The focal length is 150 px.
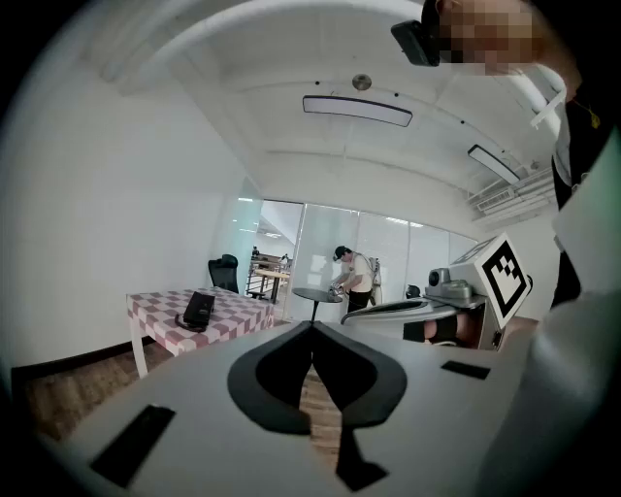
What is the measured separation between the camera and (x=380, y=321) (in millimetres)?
117

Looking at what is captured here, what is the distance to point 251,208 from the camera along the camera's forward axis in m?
2.645

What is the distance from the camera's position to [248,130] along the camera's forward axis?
6.927 feet

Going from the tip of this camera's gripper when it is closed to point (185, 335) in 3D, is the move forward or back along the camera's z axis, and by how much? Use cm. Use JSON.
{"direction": "forward", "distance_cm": 31.4}

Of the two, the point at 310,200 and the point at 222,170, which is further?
the point at 310,200

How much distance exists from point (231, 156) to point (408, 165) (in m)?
3.298

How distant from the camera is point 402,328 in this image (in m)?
0.108

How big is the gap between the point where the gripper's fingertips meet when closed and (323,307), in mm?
2698

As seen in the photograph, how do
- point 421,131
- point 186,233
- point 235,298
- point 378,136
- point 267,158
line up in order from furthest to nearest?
1. point 267,158
2. point 378,136
3. point 421,131
4. point 186,233
5. point 235,298

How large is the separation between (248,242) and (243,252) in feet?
0.828

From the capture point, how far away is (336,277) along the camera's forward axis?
2692 millimetres

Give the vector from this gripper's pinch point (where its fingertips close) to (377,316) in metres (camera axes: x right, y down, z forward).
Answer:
(0.055, 0.010, 0.012)

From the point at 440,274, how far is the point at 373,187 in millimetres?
3121

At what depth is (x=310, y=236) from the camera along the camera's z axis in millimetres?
2823

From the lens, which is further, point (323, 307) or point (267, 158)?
point (267, 158)

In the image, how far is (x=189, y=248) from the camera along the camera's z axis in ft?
4.747

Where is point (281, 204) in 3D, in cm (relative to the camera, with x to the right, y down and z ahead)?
(-60.7, -97.8, 311.1)

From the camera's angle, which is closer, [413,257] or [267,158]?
[413,257]

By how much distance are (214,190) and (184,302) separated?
1537 millimetres

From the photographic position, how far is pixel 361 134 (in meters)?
2.096

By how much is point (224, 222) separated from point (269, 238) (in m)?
1.713

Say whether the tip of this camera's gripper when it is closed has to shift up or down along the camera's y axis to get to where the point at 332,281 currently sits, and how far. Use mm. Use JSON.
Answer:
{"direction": "down", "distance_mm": 566}

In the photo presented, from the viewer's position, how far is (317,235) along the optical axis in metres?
2.809

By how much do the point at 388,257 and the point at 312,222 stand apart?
1.618 m

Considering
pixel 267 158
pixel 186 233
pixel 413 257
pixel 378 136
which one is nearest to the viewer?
pixel 186 233

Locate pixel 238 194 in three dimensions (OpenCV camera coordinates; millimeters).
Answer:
(-1152, -878, 2161)

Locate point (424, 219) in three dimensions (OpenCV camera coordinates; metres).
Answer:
(2.383, -0.605, 2.572)
